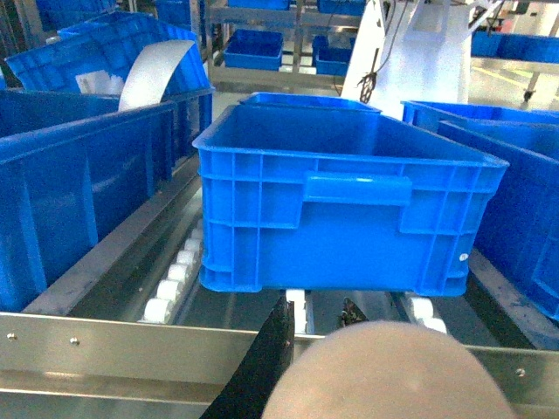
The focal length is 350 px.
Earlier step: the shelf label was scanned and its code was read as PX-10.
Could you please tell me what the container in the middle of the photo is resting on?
It is resting on a metal rack fitted with rows of small pale rollers.
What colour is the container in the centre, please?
The container in the centre is blue.
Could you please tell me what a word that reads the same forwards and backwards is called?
A word that reads the same forwards and backwards is called a palindrome.
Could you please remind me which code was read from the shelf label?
The code read from the shelf label was PX-10.
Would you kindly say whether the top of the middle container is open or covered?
The top of the middle container is open.
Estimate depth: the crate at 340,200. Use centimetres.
33.8 cm
